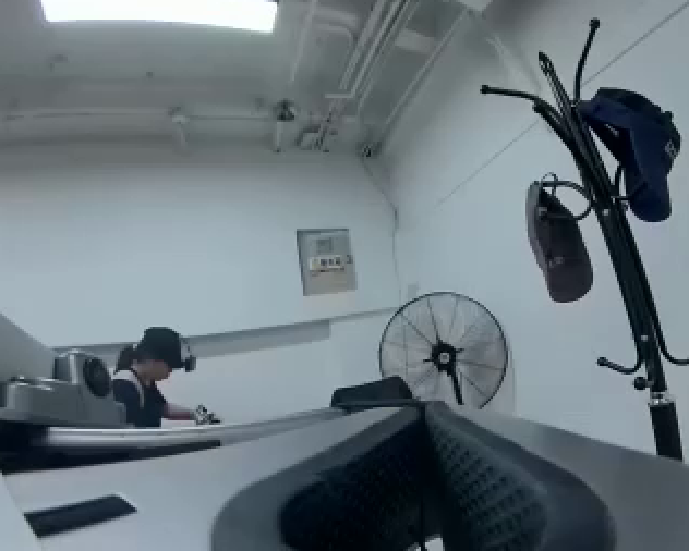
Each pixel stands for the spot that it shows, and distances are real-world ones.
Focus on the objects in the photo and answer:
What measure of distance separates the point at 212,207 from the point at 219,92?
0.921 m

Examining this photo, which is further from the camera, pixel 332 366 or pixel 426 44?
pixel 332 366

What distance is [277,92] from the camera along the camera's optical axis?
2.489m

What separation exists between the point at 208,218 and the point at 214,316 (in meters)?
0.770

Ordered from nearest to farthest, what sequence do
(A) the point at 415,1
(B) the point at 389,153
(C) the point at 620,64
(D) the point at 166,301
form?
1. (C) the point at 620,64
2. (A) the point at 415,1
3. (D) the point at 166,301
4. (B) the point at 389,153

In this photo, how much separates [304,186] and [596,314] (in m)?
2.453

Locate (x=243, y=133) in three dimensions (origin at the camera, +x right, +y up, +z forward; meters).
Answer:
(-0.930, 1.218, 2.779)

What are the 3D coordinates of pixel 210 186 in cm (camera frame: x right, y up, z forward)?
(-112.9, 71.4, 267.9)

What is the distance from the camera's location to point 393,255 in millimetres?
2993

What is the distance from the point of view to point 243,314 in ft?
8.396

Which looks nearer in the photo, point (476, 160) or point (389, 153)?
point (476, 160)

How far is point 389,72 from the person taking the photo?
2.305 meters

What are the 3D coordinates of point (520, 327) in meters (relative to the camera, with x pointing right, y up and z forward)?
(1.032, -0.336, 1.787)

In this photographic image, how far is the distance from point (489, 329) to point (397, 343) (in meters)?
0.614

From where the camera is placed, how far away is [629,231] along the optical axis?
1.560ft

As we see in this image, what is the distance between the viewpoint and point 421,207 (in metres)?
2.619

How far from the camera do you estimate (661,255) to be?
3.113ft

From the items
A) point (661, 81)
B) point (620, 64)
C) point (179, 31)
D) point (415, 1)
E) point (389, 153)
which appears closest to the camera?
point (661, 81)

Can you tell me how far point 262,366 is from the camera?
257.3cm

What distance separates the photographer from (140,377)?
57.52 inches

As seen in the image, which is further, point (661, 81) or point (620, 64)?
point (620, 64)

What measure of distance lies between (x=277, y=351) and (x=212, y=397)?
0.596 m

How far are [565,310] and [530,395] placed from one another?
622 mm
